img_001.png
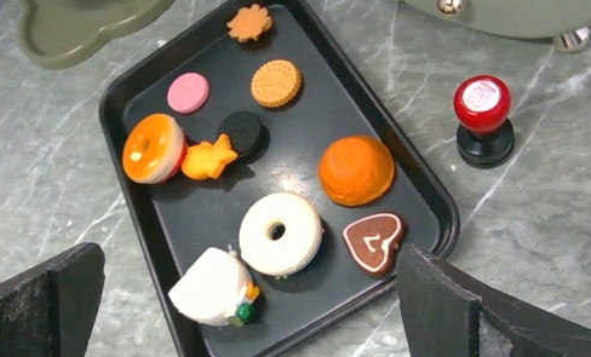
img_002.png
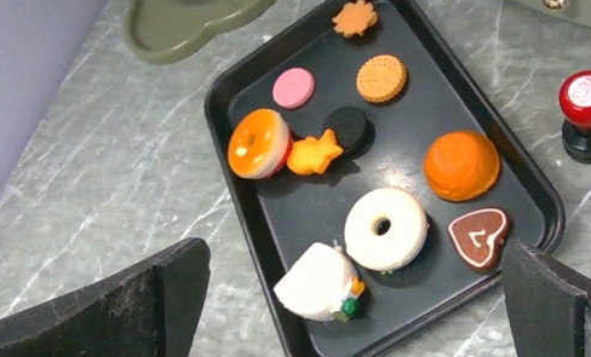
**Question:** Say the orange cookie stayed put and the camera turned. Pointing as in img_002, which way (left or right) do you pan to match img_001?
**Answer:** right

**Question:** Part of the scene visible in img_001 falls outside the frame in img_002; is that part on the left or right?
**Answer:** right

